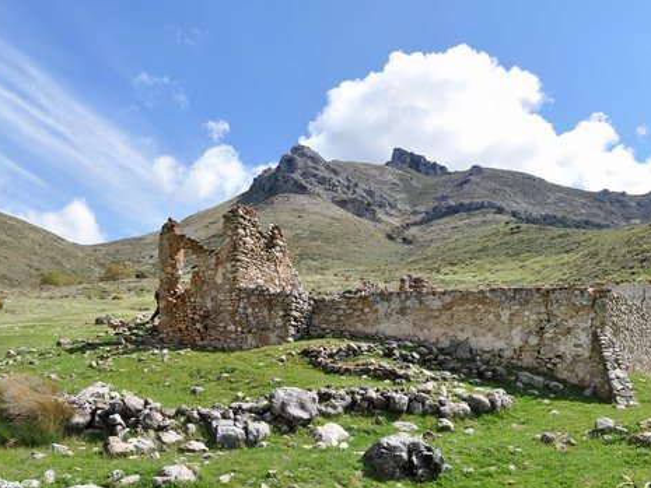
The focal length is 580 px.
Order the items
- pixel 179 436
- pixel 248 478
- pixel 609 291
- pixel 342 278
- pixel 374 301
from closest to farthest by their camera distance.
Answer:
pixel 248 478 → pixel 179 436 → pixel 609 291 → pixel 374 301 → pixel 342 278

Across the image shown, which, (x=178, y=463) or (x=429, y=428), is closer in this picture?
(x=178, y=463)

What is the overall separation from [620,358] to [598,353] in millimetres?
763

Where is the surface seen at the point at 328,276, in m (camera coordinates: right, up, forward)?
(0.45, -4.38, 78.78)

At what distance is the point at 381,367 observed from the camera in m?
14.6

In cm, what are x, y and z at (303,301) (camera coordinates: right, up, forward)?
(-72, -191, 1941)

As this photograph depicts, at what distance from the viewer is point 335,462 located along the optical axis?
908 centimetres

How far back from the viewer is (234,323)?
63.9 ft

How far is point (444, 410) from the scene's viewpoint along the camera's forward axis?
38.2ft

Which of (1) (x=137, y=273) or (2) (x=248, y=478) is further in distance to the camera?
(1) (x=137, y=273)

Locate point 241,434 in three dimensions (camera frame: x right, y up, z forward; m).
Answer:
(-1.44, -3.29, 10.14)

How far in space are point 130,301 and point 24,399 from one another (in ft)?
109

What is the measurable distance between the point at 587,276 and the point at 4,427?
2621 inches

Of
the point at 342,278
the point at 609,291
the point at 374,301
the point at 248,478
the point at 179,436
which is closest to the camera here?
the point at 248,478

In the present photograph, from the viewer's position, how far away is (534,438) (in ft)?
34.4

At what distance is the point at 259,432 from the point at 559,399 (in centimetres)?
781

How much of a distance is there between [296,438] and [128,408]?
10.2 feet

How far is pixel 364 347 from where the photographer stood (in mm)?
16339

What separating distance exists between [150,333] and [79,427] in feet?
35.8

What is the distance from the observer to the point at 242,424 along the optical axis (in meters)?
10.4

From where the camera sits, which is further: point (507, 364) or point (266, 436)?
point (507, 364)

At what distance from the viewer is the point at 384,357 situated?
1603 cm

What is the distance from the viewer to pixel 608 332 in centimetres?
1495
